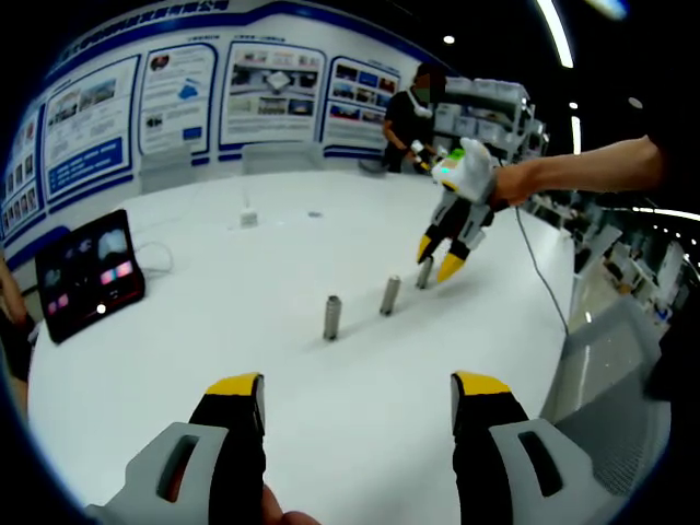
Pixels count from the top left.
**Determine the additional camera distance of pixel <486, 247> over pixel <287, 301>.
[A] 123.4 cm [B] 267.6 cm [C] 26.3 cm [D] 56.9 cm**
C

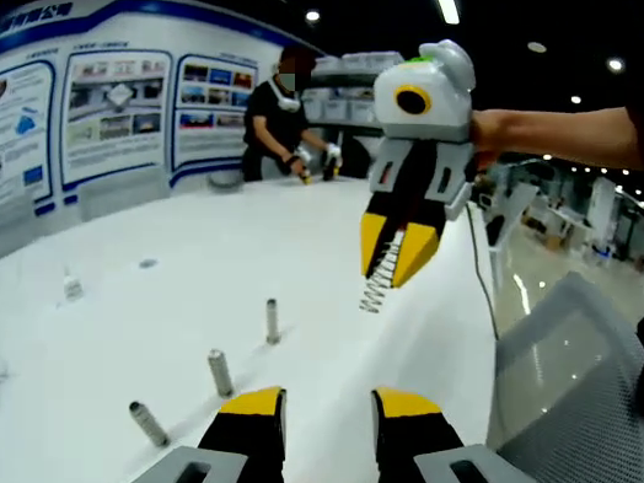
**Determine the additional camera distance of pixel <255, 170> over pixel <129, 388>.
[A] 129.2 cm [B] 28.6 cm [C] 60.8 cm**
A

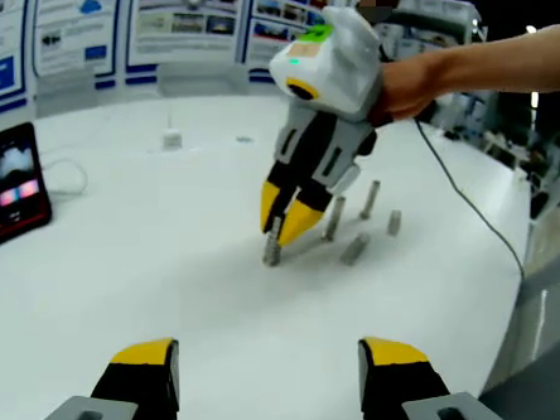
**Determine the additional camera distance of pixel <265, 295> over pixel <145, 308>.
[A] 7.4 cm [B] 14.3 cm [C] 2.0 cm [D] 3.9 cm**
D

